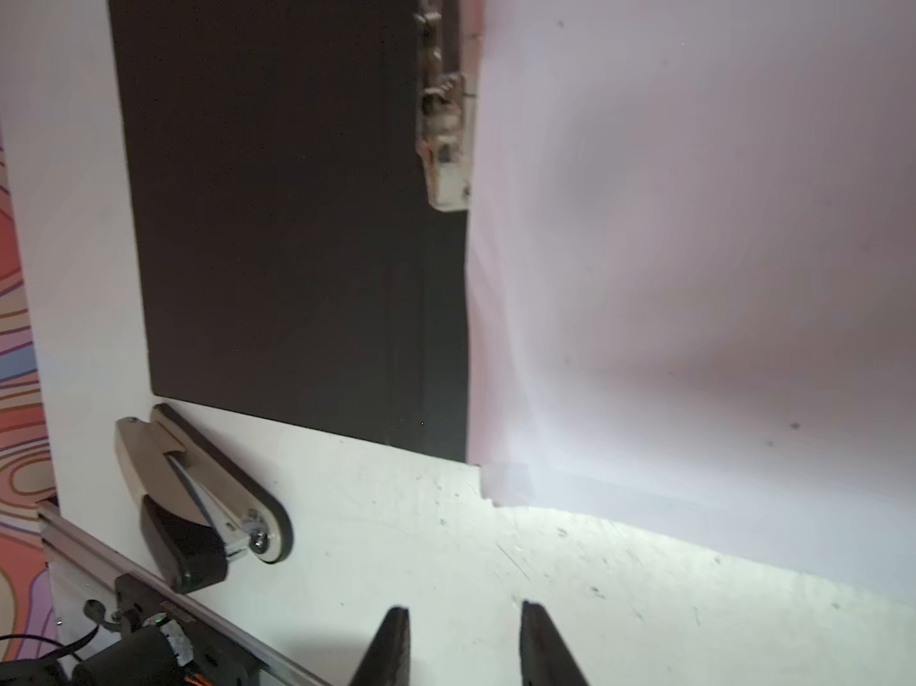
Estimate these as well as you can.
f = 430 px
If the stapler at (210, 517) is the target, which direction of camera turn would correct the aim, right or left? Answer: left
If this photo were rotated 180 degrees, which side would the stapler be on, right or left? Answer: right
